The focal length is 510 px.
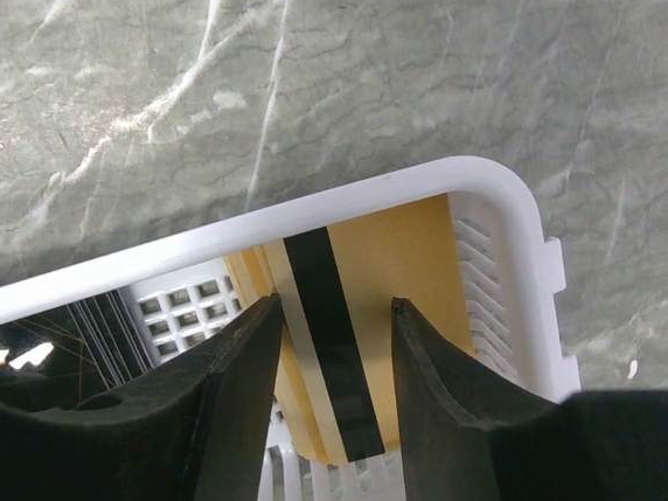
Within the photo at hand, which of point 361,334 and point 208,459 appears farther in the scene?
point 361,334

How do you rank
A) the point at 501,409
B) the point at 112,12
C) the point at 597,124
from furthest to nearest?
the point at 597,124 > the point at 112,12 > the point at 501,409

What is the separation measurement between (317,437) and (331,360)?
0.031 meters

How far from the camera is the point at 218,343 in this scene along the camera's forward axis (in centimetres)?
10.5

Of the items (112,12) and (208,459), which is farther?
(112,12)

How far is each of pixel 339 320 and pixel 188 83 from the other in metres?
0.082

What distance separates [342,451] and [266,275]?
6.8 centimetres

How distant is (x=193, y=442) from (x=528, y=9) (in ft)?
0.479

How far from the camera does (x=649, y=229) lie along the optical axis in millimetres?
172

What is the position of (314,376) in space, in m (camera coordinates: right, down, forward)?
(-0.006, 0.040, 0.163)

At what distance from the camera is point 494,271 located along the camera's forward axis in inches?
6.18

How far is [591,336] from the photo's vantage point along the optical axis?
184mm

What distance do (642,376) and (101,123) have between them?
0.210 metres

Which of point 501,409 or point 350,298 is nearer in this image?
point 501,409

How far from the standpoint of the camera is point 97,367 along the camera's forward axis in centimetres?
15.7

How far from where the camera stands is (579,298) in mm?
178

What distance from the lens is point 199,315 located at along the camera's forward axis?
0.541 ft

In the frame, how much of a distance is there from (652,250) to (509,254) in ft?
0.208

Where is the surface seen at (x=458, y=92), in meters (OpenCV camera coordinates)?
(0.038, -0.048, 0.152)

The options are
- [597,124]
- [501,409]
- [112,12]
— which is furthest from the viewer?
[597,124]

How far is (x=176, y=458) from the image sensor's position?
64 mm

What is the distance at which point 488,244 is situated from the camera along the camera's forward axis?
6.11 inches

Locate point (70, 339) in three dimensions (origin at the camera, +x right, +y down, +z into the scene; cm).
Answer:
(-7.9, 2.7, 15.4)
